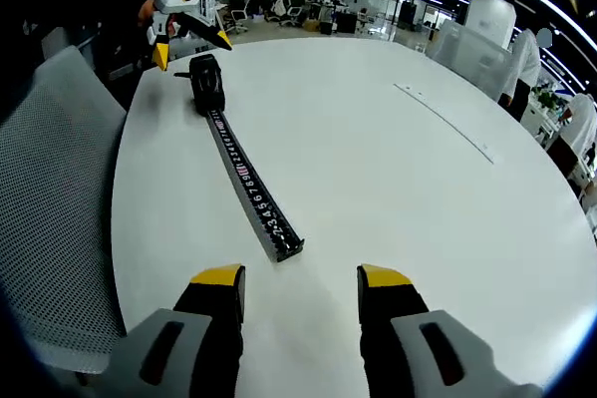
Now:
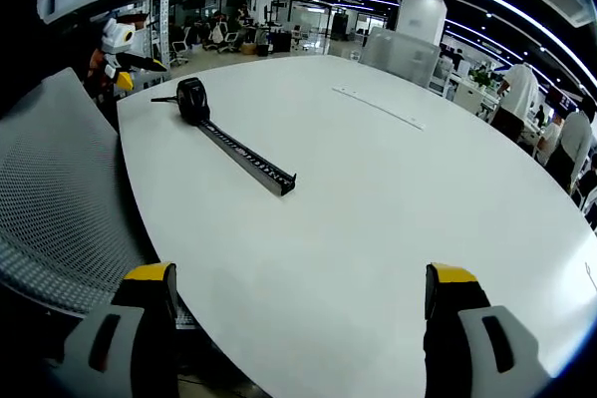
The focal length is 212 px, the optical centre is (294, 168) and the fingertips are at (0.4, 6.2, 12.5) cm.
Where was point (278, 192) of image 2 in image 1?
[274, 257]
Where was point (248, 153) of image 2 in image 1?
[252, 175]
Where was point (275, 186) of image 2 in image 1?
[272, 245]
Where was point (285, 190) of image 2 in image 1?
[284, 255]
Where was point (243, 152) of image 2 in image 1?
[246, 173]
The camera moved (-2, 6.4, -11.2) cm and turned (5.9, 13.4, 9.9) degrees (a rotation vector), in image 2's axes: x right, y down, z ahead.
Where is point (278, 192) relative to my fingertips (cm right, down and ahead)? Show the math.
Match in image 1: (274, 257)
Lens distortion: small
Corrected for the turn = (274, 257) rotated by (-5.9, -13.4, -9.9) degrees = (239, 295)
Shift in y = 295 − 192 = 103 px
Pixels from centre = 295 − 168 = 127 px
Depth = (focal length × move down − pixels from centre × move ahead) / shift = (212 × 6.4 − 127 × (-11.2)) / 103 = (1356.8 − (-1422.4)) / 103 = 2779.2 / 103 = 27.0 cm
Right of the camera = (x − centre x) × depth / focal length = (278 − 294) × 27.0 / 212 = -2.0 cm
Down from the camera = (y − centre y) × depth / focal length = (192 − 168) × 27.0 / 212 = 3.1 cm
Offset = (right, down, depth) − fingertips = (-2.0, 3.1, 27.0) − (0.4, 6.2, 12.5) = (-2.4, -3.1, 14.5) cm
Between the fingers? no
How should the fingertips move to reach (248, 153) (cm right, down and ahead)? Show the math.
Match in image 1: (252, 175)
Lens distortion: small
Corrected for the turn = (252, 175) rotated by (-5.9, -13.4, -9.9) degrees = (200, 211)
Shift in y = 211 − 153 = 58 px
Pixels from centre = 211 − 168 = 43 px
Depth = (focal length × move down − pixels from centre × move ahead) / shift = (212 × 6.4 − 43 × (-11.2)) / 58 = (1356.8 − (-481.6)) / 58 = 1838.4 / 58 = 31.7 cm
Right of the camera ≈ -7.0 cm
Down from the camera ≈ -2.4 cm
Offset = (right, down, depth) − fingertips = (-7.0, -2.4, 31.7) − (0.4, 6.2, 12.5) = (-7.4, -8.6, 19.2) cm
Between the fingers? no
